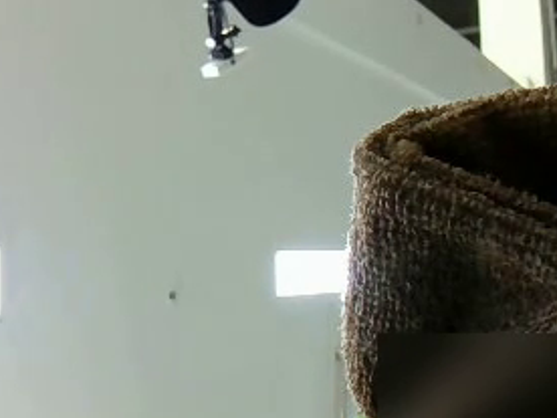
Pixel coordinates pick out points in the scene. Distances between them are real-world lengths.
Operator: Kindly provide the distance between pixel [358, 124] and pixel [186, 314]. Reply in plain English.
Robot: Roughly 1.32 m in a straight line.
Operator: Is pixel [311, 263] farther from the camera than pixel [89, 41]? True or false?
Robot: true
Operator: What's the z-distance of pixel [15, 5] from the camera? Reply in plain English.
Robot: It's roughly 1.76 m from the lens.
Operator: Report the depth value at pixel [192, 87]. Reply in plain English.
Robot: Around 2.32 m.
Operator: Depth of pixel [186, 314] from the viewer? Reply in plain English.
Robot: 2.26 m from the camera.
